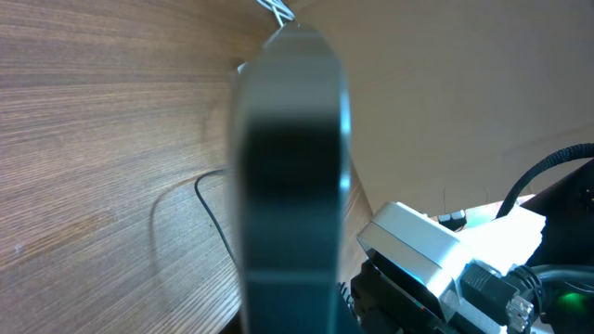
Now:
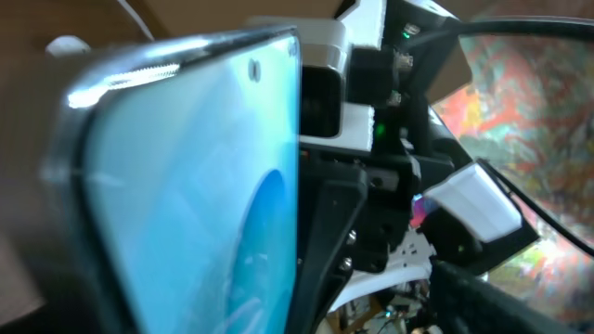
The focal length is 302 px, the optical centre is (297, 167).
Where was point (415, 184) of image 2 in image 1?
moved
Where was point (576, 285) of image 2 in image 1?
out of view
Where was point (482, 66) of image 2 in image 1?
out of view
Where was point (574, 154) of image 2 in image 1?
out of view
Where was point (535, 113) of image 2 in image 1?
out of view
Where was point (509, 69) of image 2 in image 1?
out of view
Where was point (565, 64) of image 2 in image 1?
out of view
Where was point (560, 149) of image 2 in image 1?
out of view
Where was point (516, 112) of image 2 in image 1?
out of view
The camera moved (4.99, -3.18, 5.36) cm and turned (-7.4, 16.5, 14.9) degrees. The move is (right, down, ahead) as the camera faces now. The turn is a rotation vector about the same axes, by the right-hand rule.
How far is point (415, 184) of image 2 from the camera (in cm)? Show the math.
In image 1: it moved, so can't triangulate
Depth by eye ≈ 14.7 cm
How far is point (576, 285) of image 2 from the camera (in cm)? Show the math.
In image 1: out of view, so can't triangulate
Depth by eye ≈ 276.4 cm
